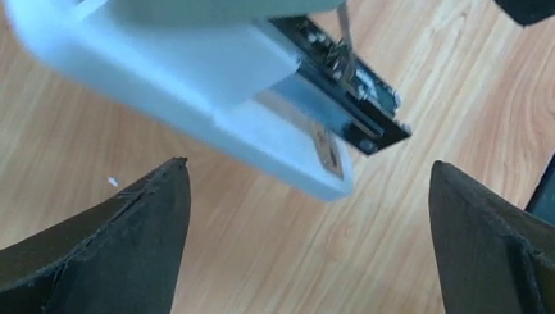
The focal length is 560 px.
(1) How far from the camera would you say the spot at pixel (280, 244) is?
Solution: 10.7 in
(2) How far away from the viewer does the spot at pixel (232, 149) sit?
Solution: 4.5 in
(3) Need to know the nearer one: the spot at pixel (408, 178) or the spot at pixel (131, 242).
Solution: the spot at pixel (131, 242)
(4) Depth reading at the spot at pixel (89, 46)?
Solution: 3.3 in
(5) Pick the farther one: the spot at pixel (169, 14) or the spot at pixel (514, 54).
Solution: the spot at pixel (514, 54)
